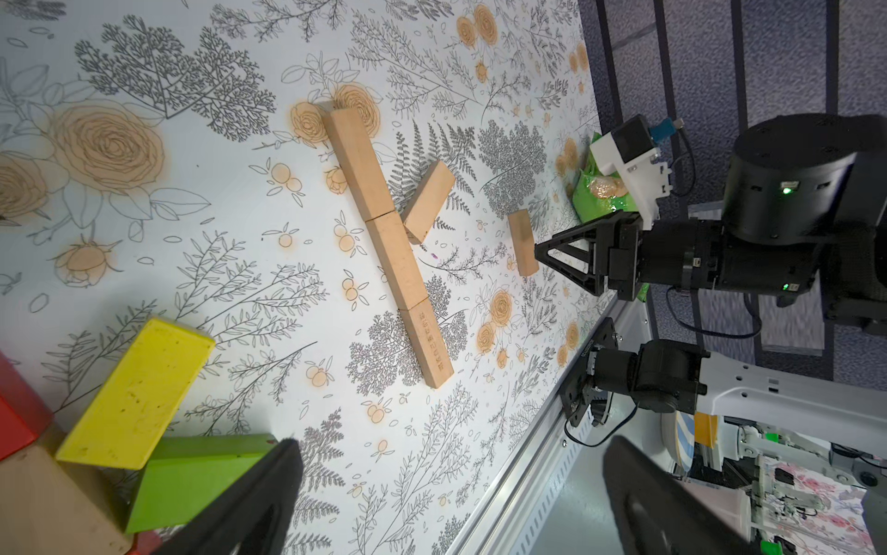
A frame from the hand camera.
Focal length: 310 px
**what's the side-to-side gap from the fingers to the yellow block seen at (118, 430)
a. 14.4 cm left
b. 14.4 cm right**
a

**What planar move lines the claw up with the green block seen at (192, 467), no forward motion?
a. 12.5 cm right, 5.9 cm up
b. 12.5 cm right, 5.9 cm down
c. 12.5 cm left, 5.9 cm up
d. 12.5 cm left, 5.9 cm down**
d

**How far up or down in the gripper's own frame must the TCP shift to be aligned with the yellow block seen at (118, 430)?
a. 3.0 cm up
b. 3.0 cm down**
b

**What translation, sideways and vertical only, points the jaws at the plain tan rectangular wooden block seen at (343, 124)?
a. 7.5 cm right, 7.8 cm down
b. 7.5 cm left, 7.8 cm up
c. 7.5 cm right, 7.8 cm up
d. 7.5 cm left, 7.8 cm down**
b

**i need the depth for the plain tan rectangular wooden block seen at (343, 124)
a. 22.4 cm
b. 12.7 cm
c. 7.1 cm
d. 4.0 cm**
a

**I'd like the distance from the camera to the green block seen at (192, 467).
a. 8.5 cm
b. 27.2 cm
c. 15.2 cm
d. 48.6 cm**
c

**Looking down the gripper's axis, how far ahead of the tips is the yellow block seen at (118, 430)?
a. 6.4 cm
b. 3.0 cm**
b

